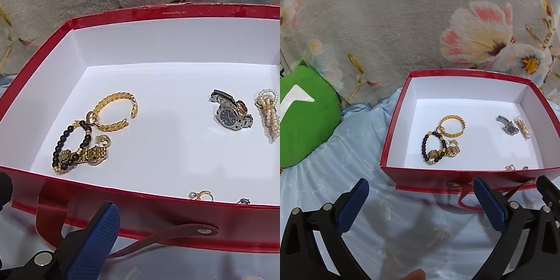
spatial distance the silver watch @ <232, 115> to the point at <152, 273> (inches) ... 7.1
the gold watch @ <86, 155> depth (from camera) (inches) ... 11.3
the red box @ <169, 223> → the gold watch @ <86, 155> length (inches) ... 5.7
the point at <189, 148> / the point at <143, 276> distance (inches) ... 5.4
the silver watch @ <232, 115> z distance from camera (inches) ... 10.5
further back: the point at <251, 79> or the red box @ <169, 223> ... point at <251, 79>
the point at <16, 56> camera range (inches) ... 17.8
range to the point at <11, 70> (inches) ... 19.0
